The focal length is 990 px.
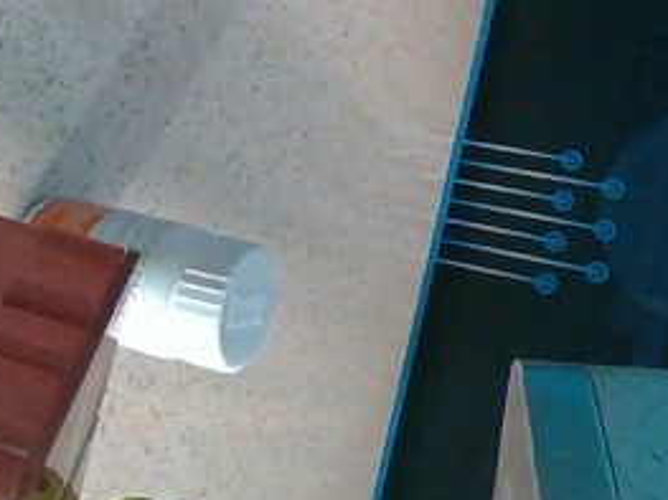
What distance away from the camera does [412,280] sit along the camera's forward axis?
2.616 ft

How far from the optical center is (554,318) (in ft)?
2.791

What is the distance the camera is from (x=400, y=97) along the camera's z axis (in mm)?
684

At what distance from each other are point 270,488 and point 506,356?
31.7 centimetres

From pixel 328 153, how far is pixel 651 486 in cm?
47.3

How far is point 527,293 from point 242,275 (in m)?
0.587

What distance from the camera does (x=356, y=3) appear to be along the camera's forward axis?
0.575 metres

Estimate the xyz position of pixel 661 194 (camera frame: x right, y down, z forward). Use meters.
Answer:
(0.273, -0.049, 0.840)

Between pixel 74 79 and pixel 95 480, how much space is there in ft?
0.556

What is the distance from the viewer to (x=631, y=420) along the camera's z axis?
12.8 centimetres

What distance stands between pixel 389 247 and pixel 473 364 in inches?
7.19

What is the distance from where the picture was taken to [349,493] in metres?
0.757

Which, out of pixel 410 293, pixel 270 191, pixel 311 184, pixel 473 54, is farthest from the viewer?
pixel 473 54

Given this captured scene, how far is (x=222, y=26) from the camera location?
1.422 feet

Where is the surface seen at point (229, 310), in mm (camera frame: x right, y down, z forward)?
(-32, 18, 305)

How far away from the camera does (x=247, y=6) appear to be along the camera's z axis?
1.476ft

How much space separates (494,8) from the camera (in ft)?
2.977

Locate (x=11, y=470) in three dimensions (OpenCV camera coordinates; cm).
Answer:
(-3.1, 2.1, 9.6)

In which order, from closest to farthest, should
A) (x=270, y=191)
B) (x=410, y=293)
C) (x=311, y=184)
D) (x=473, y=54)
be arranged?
(x=270, y=191), (x=311, y=184), (x=410, y=293), (x=473, y=54)

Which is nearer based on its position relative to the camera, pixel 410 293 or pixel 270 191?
pixel 270 191

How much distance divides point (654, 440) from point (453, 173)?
29.63 inches

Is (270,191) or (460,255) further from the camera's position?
(460,255)

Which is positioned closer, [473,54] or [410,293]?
[410,293]
